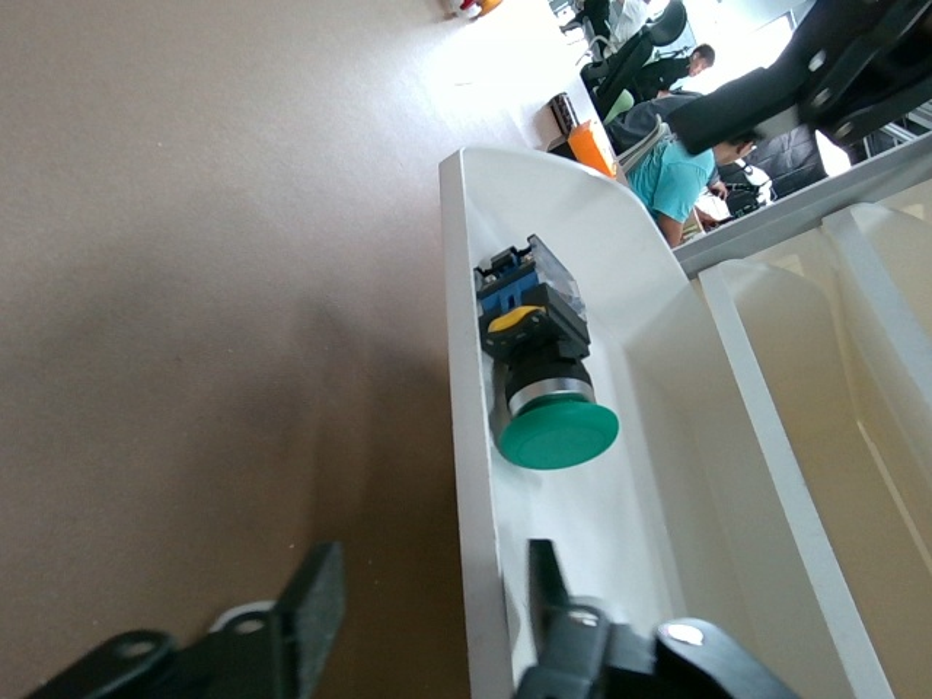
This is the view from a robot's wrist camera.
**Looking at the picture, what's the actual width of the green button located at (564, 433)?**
I'd put it at 1.5 in.

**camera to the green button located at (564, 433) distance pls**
The camera is 7.0 in from the green button located at (564, 433).

